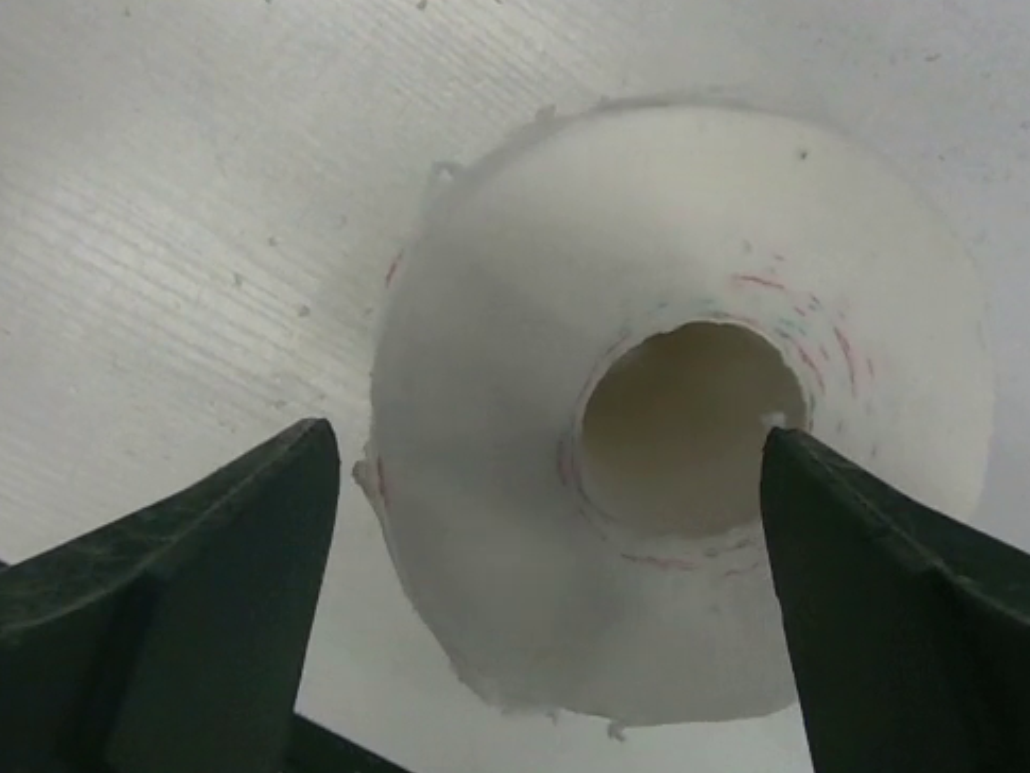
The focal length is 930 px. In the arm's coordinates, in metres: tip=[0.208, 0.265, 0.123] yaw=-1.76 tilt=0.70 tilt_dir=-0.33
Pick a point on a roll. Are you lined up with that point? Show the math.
Roll: at (680, 283)
Where the gripper would land if lowered vertically: (543, 430)
Offset right in the picture ≈ 0.022 m
Offset up in the picture ≈ 0.024 m
Picture right, in the arm's axes = (cos(yaw), sin(yaw)) = (cos(-1.76), sin(-1.76)) = (-0.188, -0.982)
Picture up, in the arm's axes = (-sin(yaw), cos(yaw)) = (0.982, -0.188)
Move = offset right × picture right + offset up × picture up = 0.022 × (-0.188, -0.982) + 0.024 × (0.982, -0.188) = (0.019, -0.026) m
Goal = tip + move = (0.208, 0.265) + (0.019, -0.026) = (0.227, 0.239) m
Distance to move = √(0.019² + (-0.026)²) = 0.032 m
Lined up (within 0.02 m)? 0.032 ≥ 0.02, so no
